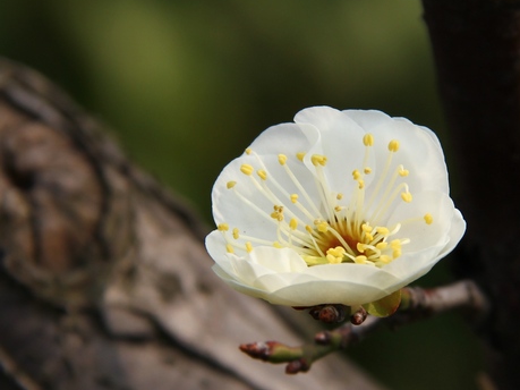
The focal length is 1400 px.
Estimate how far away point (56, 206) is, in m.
0.173
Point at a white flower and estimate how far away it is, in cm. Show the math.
Location: (334, 209)
Edge pixels: (205, 243), (448, 181)
Apparent size = sqrt((448 - 205)**2 + (243 - 181)**2) = 251 px
Actual size ~ 2.4 cm
Depth = focal length * actual size / apparent size = 1400 * 2.4 / 251 = 13.4 cm
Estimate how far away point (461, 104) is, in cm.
14.1
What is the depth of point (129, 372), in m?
0.171
